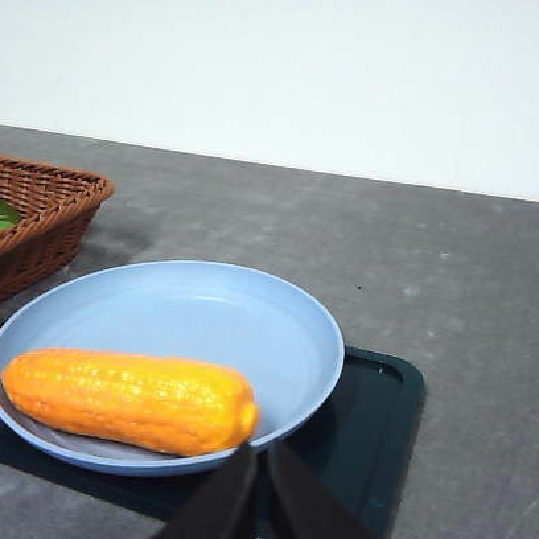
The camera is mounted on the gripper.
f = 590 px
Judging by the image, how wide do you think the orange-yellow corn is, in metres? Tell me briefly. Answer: 0.044 m, roughly.
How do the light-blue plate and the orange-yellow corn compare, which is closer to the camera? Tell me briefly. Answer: The closer one is the orange-yellow corn.
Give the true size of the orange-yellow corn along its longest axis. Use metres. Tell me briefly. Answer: About 0.129 m.
